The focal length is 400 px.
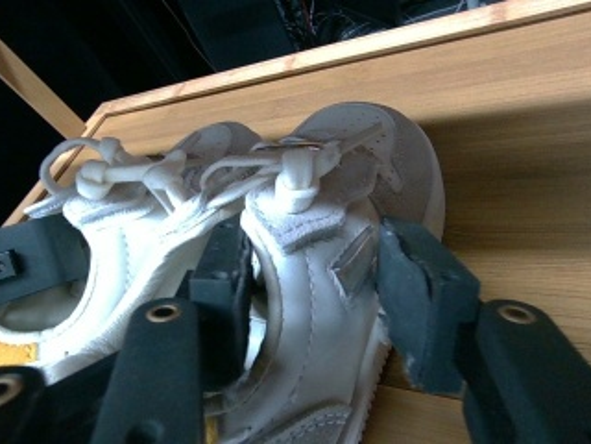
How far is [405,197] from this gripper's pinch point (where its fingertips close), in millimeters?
44

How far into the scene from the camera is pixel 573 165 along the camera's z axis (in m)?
0.147

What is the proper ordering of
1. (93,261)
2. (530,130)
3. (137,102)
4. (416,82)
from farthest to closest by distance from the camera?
(137,102) > (416,82) > (530,130) > (93,261)

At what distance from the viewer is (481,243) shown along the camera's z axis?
0.466 ft

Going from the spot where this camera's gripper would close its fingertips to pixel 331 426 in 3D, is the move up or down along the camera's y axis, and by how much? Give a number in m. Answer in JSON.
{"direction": "down", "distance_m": 0.038}

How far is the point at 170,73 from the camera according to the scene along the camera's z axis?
1.349 m

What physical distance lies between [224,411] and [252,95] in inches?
8.66

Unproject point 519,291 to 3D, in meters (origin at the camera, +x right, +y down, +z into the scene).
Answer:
(0.069, 0.022, 0.127)

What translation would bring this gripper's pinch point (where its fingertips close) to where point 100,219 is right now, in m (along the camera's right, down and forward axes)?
(-0.061, -0.009, 0.001)

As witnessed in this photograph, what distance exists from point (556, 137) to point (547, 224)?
1.64 inches

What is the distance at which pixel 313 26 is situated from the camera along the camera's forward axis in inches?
66.83

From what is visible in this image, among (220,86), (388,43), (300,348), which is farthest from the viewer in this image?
(220,86)

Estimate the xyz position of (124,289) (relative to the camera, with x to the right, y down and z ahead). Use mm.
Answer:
(-48, 19, 111)

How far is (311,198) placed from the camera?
96 mm

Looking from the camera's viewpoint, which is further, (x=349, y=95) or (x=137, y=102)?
(x=137, y=102)

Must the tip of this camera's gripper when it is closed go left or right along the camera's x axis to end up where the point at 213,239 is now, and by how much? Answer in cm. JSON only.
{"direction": "left", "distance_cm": 2.4}

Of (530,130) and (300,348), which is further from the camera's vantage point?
(530,130)

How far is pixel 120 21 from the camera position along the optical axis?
4.059ft

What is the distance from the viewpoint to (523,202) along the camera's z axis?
14.5 cm

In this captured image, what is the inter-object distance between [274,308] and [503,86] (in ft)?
0.521

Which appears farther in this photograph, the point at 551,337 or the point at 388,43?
the point at 388,43

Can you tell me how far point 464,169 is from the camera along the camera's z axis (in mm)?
164

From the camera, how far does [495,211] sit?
0.484 feet

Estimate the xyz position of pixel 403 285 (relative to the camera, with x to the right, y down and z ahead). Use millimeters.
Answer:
(22, 13, 84)

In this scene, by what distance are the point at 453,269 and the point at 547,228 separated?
3.17 inches

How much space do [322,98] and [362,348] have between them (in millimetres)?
168

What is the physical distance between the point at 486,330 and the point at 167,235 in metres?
0.082
